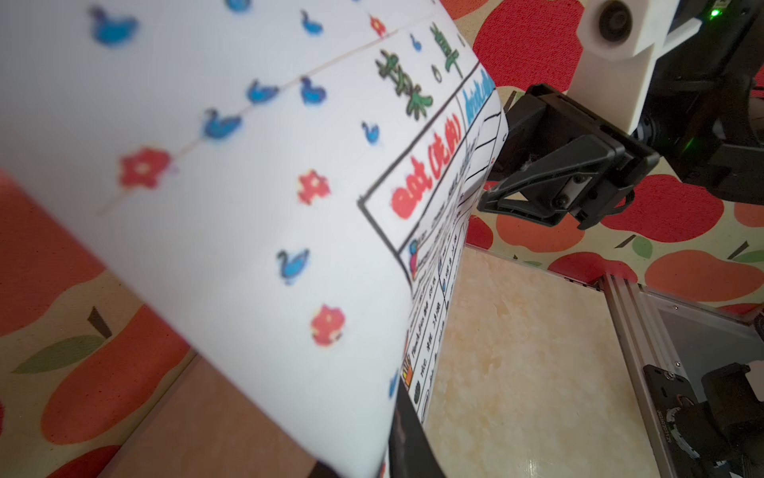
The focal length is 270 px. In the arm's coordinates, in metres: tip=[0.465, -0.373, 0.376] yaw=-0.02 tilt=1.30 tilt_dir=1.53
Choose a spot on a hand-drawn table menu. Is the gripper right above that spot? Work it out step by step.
Hand-drawn table menu: at (261, 150)
Where the gripper would land: (377, 385)
Gap right in the image ≈ -0.027 m
Gap up in the image ≈ 0.008 m
Image right, in the arm's axes = (cos(yaw), sin(yaw)) = (cos(-0.02), sin(-0.02)) = (1.000, -0.020)
Image up, in the arm's axes = (-sin(yaw), cos(yaw)) = (0.020, 1.000)
Move = gap right * image right + gap up * image up = -0.027 * (1.000, -0.020) + 0.008 * (0.020, 1.000) = (-0.027, 0.009) m
Target = tip + move = (0.465, -0.373) + (-0.027, 0.009) = (0.438, -0.364) m
Distance to move = sqrt((-0.027)^2 + 0.009^2) = 0.028 m
Lined up (within 0.02 m)? 0.028 >= 0.02, so no
